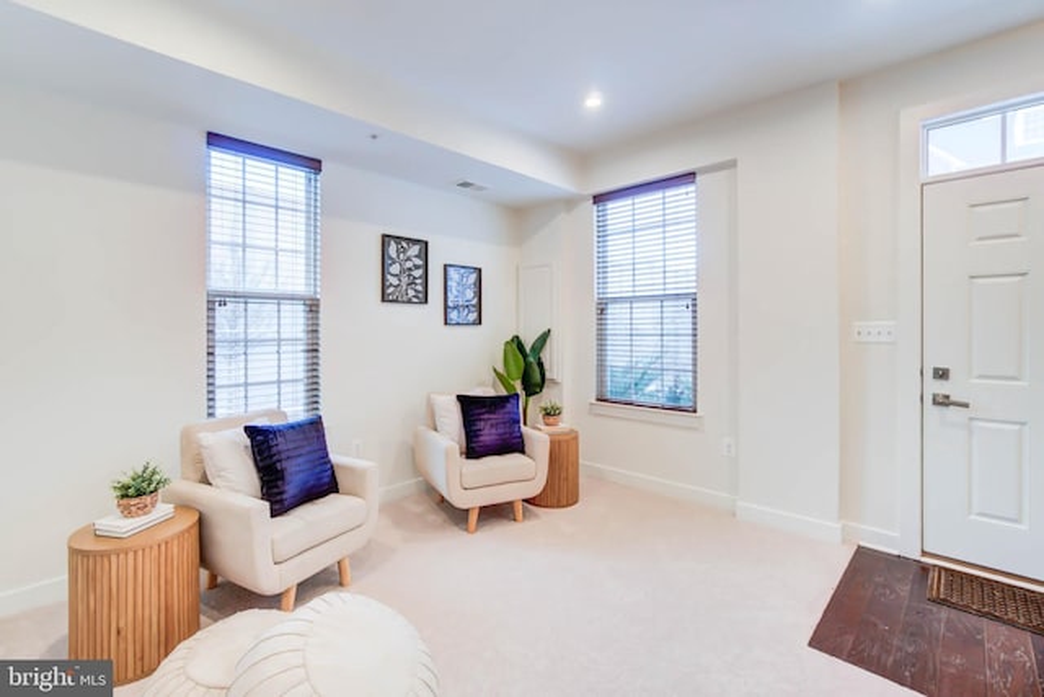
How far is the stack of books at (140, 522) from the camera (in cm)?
183.3
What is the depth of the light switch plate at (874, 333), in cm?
277.1
